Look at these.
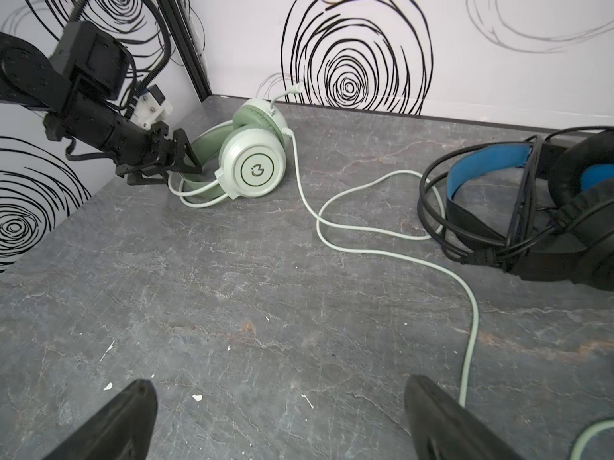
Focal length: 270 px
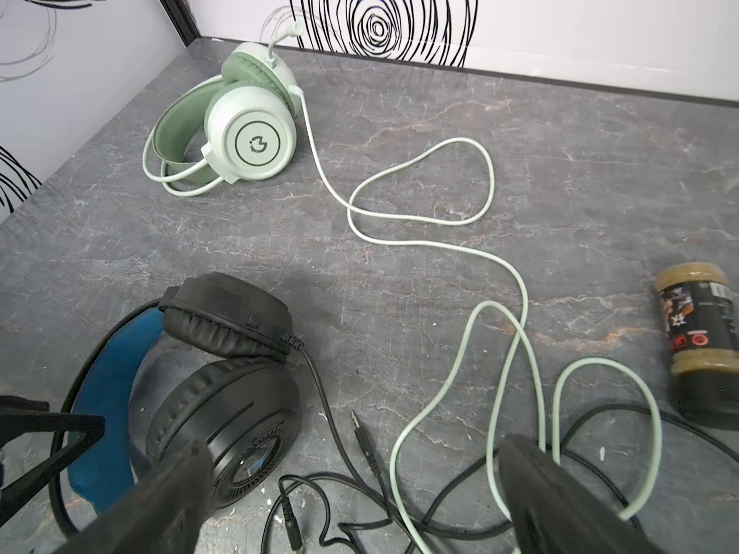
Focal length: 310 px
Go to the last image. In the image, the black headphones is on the left.
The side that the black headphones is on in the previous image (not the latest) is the right.
